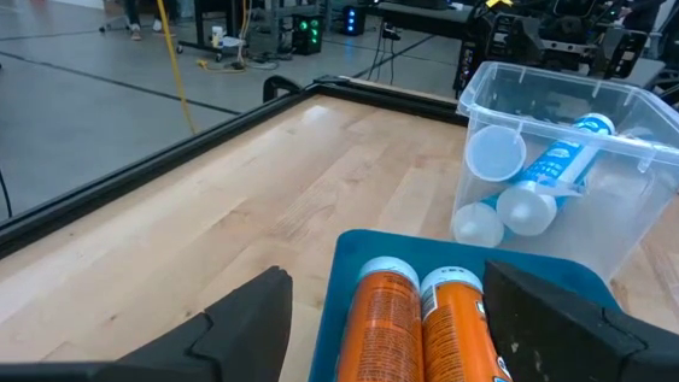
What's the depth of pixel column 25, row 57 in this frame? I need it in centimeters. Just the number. 366.9
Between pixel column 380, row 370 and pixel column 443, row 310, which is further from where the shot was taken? pixel column 443, row 310
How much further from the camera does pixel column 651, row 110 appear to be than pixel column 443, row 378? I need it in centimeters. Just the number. 16.6
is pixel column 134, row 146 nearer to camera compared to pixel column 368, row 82 No
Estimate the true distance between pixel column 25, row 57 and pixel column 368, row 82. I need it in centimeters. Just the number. 416.5
